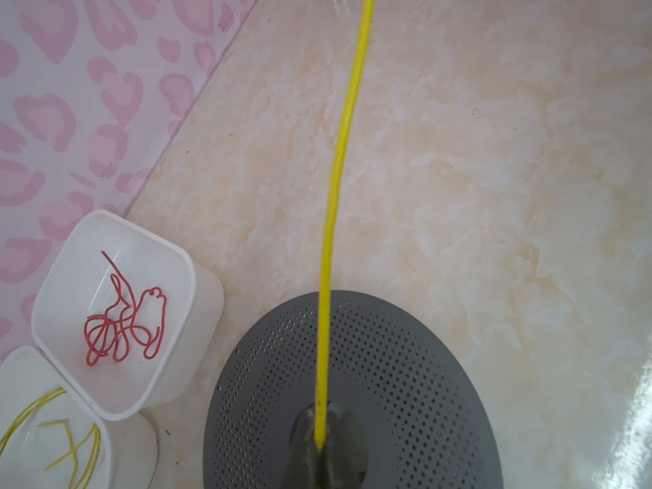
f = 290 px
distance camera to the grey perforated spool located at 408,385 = 18.4 cm
